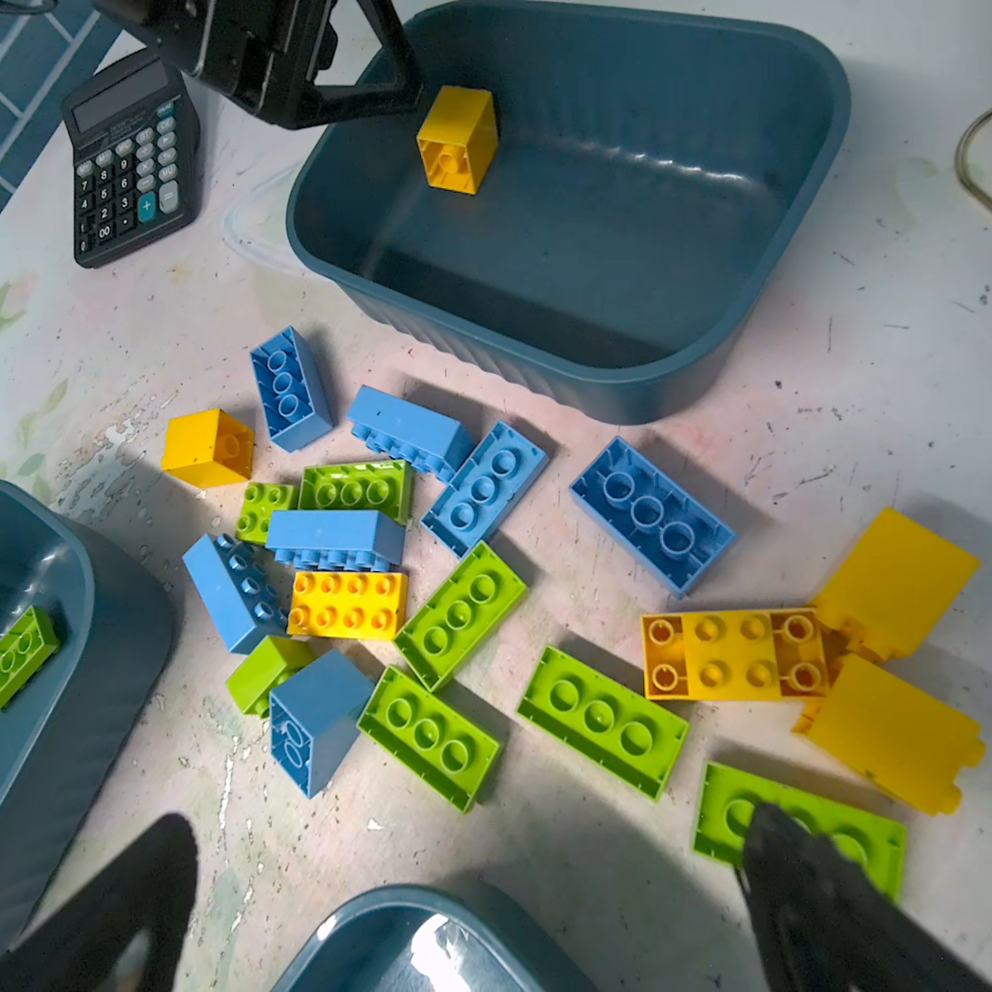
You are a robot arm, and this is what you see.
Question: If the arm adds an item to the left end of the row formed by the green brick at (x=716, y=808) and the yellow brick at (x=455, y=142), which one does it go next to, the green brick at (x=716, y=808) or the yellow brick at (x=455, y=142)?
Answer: the yellow brick

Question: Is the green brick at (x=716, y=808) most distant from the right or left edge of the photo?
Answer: left

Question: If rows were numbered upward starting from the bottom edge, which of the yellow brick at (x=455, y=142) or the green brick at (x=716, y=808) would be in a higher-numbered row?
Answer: the yellow brick

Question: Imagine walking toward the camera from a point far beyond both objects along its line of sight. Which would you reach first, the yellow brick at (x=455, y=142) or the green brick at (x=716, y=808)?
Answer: the yellow brick

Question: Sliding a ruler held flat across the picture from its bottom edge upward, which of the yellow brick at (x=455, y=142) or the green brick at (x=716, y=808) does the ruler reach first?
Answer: the green brick

